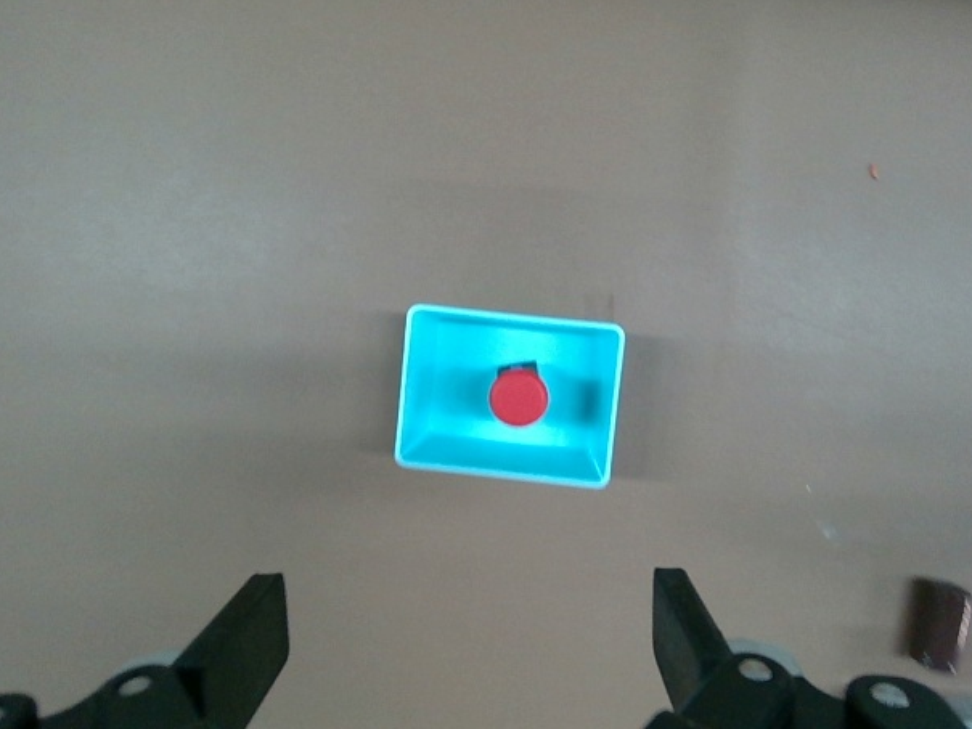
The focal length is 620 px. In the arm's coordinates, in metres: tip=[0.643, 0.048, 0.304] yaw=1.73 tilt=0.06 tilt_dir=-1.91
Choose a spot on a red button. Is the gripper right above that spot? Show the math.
Red button: at (519, 399)
Going straight down, the gripper lands at: (517, 421)
Offset right in the image ≈ 0.001 m
Offset up in the image ≈ 0.015 m
Image right, in the arm's axes = (cos(yaw), sin(yaw)) = (cos(1.73), sin(1.73)) = (-0.159, 0.987)
Image up, in the arm's axes = (-sin(yaw), cos(yaw)) = (-0.987, -0.159)
Move = offset right × image right + offset up × image up = 0.001 × (-0.159, 0.987) + 0.015 × (-0.987, -0.159) = (-0.015, -0.001) m
Target = tip + move = (0.643, 0.048) + (-0.015, -0.001) = (0.628, 0.047) m
Distance to move = √((-0.015)² + (-0.001)²) = 0.015 m
Lined up (within 0.02 m)? 0.015 < 0.02, so yes
